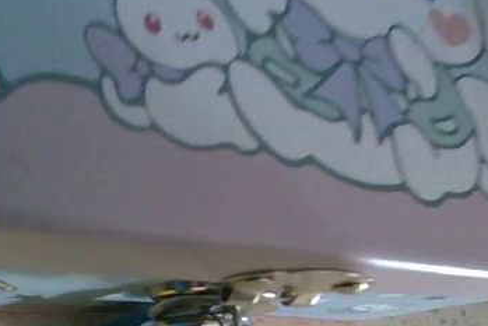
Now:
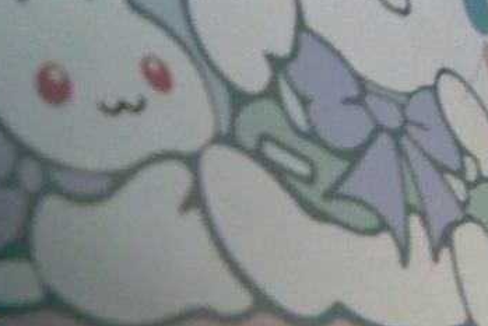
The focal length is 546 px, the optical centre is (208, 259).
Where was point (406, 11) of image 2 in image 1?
out of view
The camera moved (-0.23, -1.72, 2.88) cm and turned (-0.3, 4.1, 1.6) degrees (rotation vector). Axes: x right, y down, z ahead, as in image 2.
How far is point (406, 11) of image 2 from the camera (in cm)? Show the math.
In image 1: out of view, so can't triangulate
Depth by eye ≈ 4.9 cm
